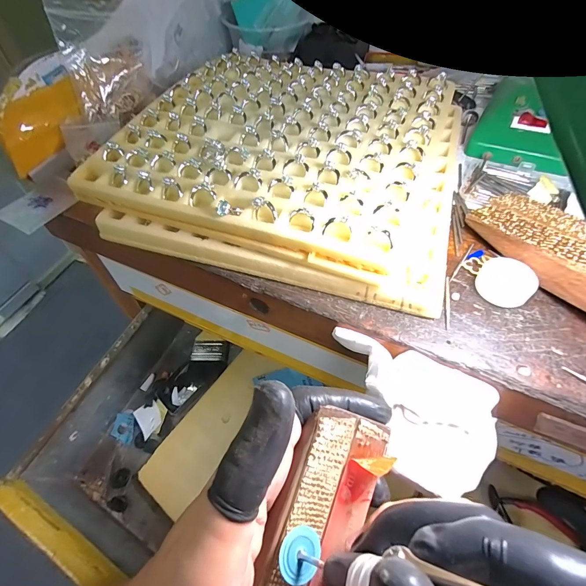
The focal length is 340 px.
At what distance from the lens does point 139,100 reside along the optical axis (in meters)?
0.346

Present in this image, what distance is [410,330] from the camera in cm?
21.1

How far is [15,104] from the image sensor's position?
0.279 m

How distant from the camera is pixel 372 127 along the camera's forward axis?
28.6 centimetres

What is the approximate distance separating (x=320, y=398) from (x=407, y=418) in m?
0.053

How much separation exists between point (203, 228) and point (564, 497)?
0.392 meters

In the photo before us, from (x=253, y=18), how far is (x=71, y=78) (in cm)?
22.3

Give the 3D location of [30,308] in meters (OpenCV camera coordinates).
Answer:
(-1.073, 0.062, 1.389)

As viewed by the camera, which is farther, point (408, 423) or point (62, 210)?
point (62, 210)

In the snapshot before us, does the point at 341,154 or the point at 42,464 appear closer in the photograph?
the point at 341,154

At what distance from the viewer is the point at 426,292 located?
0.217 meters

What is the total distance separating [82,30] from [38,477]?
0.456m

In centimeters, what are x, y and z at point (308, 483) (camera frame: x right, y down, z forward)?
(0.7, 9.1, 16.3)

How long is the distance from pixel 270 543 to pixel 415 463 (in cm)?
8.5

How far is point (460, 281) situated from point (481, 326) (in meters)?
0.036

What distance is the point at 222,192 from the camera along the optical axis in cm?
24.3

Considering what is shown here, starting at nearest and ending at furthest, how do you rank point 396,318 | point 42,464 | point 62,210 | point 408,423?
point 408,423, point 396,318, point 62,210, point 42,464

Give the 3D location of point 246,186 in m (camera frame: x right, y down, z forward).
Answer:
(-0.036, -0.082, 0.264)

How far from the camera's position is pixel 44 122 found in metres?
0.302

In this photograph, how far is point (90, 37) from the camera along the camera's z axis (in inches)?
12.07

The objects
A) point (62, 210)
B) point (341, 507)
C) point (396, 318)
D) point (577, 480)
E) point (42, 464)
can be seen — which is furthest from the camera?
point (42, 464)

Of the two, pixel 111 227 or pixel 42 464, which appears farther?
pixel 42 464

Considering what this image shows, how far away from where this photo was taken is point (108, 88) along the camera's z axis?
324 mm
